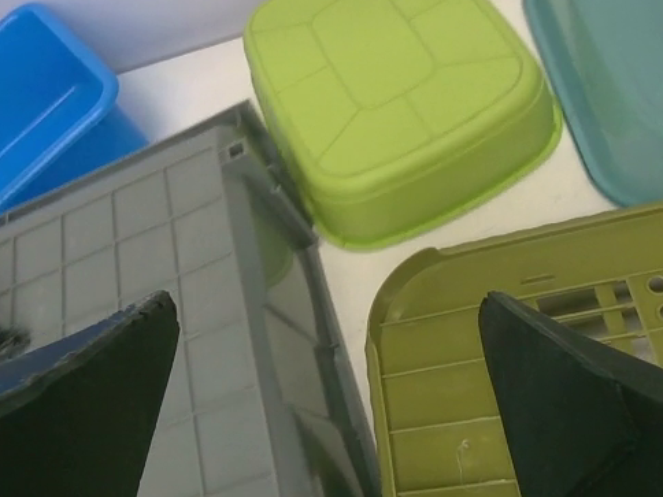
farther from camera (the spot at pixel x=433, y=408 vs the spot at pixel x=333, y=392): The spot at pixel x=333, y=392.
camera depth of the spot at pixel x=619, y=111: 0.42 m.
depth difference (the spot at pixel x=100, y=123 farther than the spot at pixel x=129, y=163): 0.11 m.
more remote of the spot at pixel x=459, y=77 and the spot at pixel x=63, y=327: The spot at pixel x=459, y=77.
